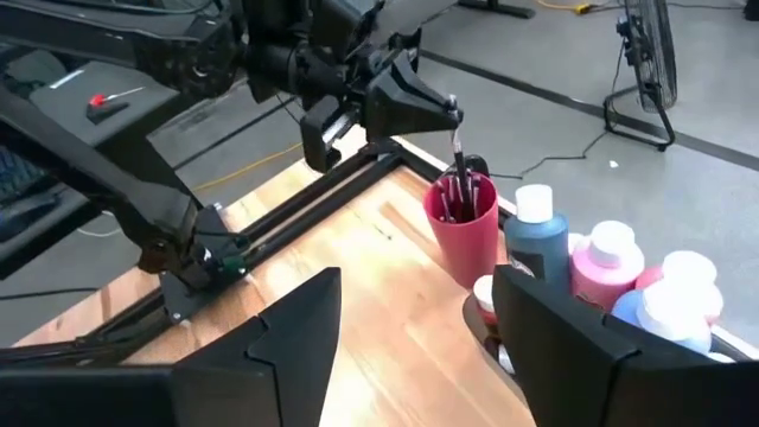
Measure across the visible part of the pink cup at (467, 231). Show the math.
Physical span ≈ 6.4 cm
Edge pixels: (438, 241), (497, 221)
Span in pixels = √((497 − 438)² + (241 − 221)²) = 62 px
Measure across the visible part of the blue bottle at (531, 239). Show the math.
Physical span ≈ 4.6 cm
Edge pixels: (506, 241), (567, 237)
Span in pixels = √((567 − 506)² + (241 − 237)²) = 61 px
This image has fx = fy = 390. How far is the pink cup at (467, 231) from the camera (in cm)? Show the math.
Depth = focal length × physical span / span in pixels = 390 × 6.4 / 62 = 40.3 cm
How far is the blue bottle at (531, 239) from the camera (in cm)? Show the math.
Depth = focal length × physical span / span in pixels = 390 × 4.6 / 61 = 29.4 cm
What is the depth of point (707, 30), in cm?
211.4
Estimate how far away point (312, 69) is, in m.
0.331
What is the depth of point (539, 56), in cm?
235.2
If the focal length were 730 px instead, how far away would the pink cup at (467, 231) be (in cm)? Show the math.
Depth = focal length × physical span / span in pixels = 730 × 6.4 / 62 = 75.4 cm
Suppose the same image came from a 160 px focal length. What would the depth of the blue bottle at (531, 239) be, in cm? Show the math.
Depth = focal length × physical span / span in pixels = 160 × 4.6 / 61 = 12.1 cm
